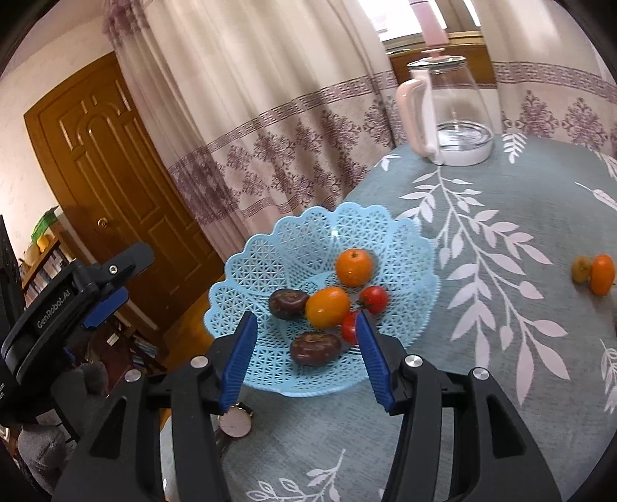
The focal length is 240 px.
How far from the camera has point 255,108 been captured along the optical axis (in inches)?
26.42

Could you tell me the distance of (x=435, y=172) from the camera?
337 millimetres

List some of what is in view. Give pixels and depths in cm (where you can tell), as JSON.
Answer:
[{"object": "grey-green leaf-print cloth", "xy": [501, 348]}, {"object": "pink handle", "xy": [408, 114], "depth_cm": 28.9}, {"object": "light-blue lattice basket", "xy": [293, 243], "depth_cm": 29.0}, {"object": "wristwatch", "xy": [235, 423], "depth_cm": 16.6}, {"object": "small yellow-green fruit", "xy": [581, 268]}]

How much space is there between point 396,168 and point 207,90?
3.180 ft

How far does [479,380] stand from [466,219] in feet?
0.80

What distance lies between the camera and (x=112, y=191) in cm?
114.1

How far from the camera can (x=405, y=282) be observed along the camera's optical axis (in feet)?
0.67

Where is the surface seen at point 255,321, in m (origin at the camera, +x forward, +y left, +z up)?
(0.113, 0.025, -0.033)

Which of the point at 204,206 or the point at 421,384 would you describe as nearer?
the point at 421,384

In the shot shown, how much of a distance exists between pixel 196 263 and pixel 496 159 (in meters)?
1.84

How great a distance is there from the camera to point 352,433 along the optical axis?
0.14 metres

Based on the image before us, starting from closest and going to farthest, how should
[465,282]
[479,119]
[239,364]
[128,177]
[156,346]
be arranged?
1. [239,364]
2. [465,282]
3. [479,119]
4. [128,177]
5. [156,346]

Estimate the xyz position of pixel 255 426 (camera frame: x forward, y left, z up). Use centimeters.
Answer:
(16.9, 4.5, -15.3)

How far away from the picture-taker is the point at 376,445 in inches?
4.89

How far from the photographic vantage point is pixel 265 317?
0.24 m

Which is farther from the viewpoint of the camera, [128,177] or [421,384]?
[128,177]

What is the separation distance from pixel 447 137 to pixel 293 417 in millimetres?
469

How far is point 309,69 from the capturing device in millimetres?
529
